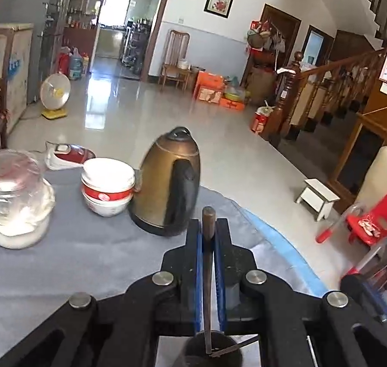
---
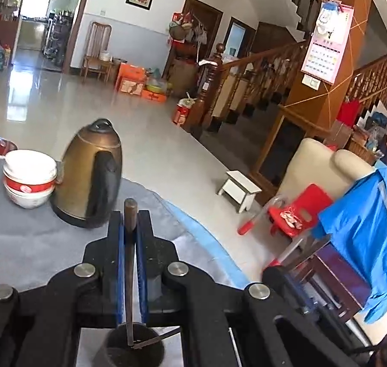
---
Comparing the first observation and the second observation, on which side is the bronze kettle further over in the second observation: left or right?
left
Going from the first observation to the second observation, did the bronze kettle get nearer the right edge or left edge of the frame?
left edge
